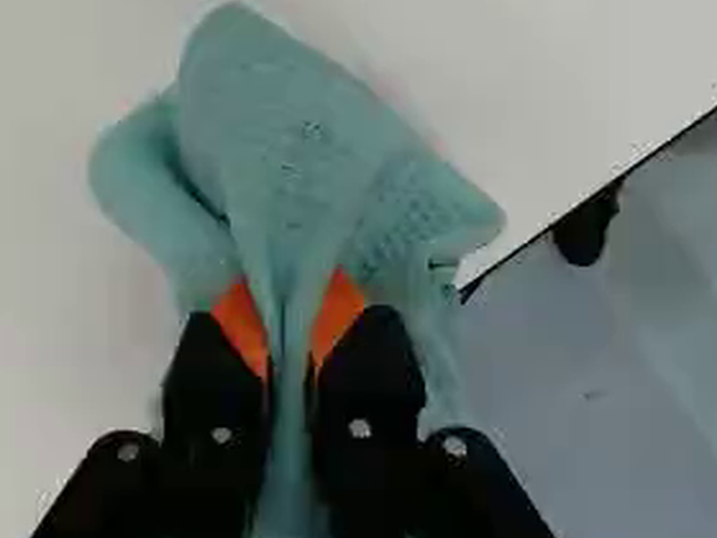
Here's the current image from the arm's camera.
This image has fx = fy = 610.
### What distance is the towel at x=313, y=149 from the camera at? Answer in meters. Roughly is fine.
0.19 m

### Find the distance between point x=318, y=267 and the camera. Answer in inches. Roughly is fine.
7 in

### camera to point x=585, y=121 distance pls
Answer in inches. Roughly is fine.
13 in

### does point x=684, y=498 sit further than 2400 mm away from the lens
No

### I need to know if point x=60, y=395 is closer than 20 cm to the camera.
No

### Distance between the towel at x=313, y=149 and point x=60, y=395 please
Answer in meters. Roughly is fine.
0.22 m

